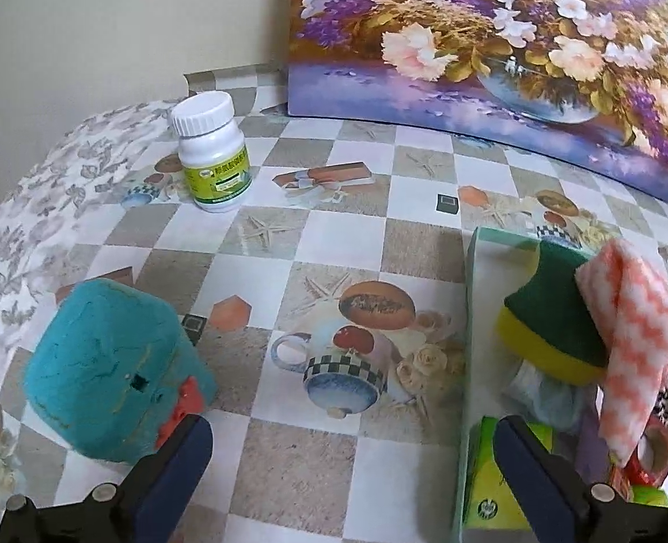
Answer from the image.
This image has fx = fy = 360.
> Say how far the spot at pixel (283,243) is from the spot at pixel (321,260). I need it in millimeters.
I'd say 37 mm.
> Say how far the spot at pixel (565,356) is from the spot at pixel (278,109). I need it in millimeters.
I'd say 447 mm.
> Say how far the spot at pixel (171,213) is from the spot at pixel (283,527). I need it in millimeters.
I'd say 289 mm.
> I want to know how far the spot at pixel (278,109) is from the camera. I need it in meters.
Estimated at 0.45 m.
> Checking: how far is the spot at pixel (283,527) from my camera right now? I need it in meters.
Approximately 0.16 m.
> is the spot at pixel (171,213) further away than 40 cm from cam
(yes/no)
no
